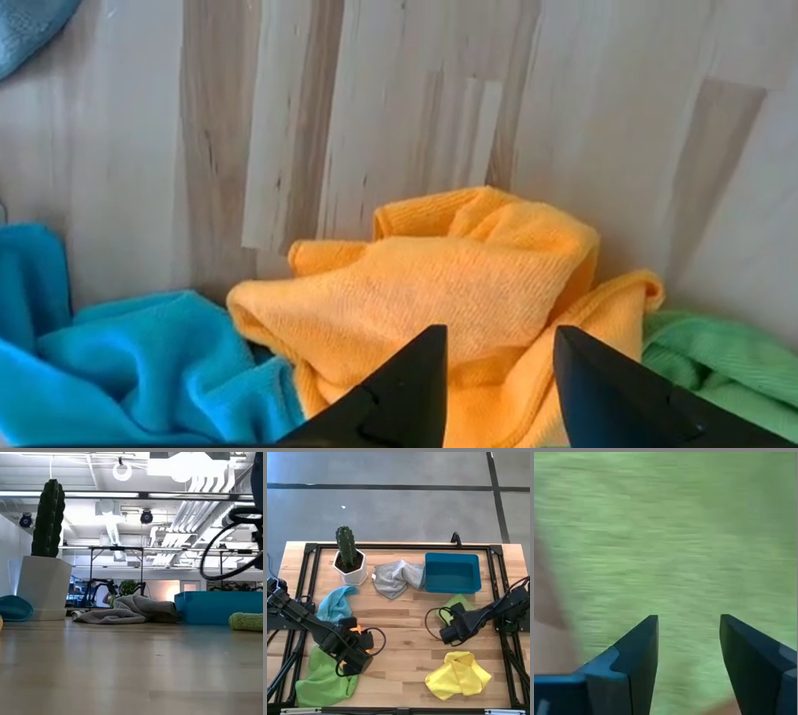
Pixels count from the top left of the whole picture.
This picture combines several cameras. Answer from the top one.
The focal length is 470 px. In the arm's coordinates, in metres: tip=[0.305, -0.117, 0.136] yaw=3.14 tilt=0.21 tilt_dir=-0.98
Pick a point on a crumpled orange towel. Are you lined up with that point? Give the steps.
Crumpled orange towel: pixel (448, 314)
Where the gripper would land: (516, 279)
Offset right in the picture ≈ -0.030 m
Offset up in the picture ≈ -0.018 m
Picture right, in the arm's axes = (cos(yaw), sin(yaw)) = (cos(3.14), sin(3.14)) = (-1.000, 0.002)
Picture up, in the arm's axes = (-sin(yaw), cos(yaw)) = (-0.002, -1.000)
Move = offset right × picture right + offset up × picture up = -0.030 × (-1.000, 0.002) + (-0.018) × (-0.002, -1.000) = (0.030, 0.018) m
New position = tip + move = (0.305, -0.117) + (0.030, 0.018) = (0.335, -0.099) m
Distance to move = √(0.030² + 0.018²) = 0.035 m
Lined up (within 0.02 m)? 0.035 ≥ 0.02, so no
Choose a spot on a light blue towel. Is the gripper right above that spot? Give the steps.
Light blue towel: pixel (127, 366)
Where the gripper would land: (516, 279)
Offset right in the picture ≈ -0.217 m
Offset up in the picture ≈ -0.060 m
Picture right, in the arm's axes = (cos(yaw), sin(yaw)) = (cos(3.14), sin(3.14)) = (-1.000, 0.002)
Picture up, in the arm's axes = (-sin(yaw), cos(yaw)) = (-0.002, -1.000)
Move = offset right × picture right + offset up × picture up = -0.217 × (-1.000, 0.002) + (-0.060) × (-0.002, -1.000) = (0.217, 0.060) m
New position = tip + move = (0.305, -0.117) + (0.217, 0.060) = (0.522, -0.057) m
Distance to move = √(0.217² + 0.060²) = 0.225 m
Lined up (within 0.02 m)? 0.225 ≥ 0.02, so no
